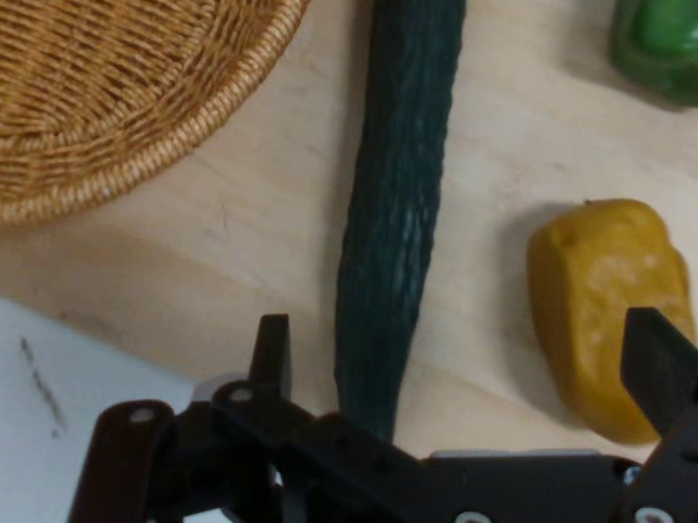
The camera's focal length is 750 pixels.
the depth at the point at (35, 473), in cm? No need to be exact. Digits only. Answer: 32
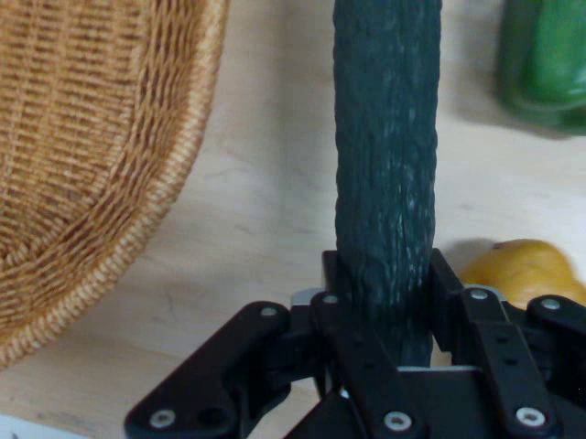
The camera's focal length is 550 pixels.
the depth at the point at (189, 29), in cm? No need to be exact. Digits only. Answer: 26
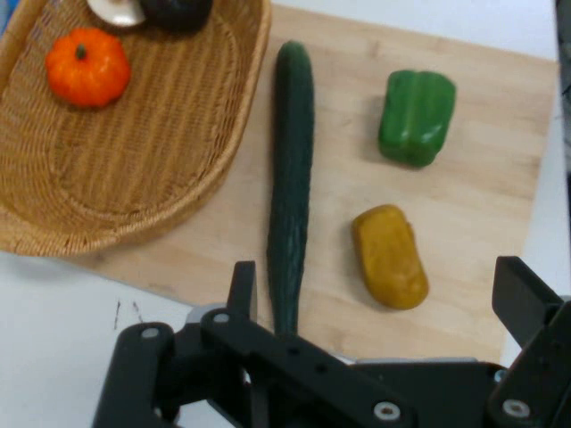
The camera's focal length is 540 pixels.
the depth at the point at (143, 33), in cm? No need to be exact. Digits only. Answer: 62
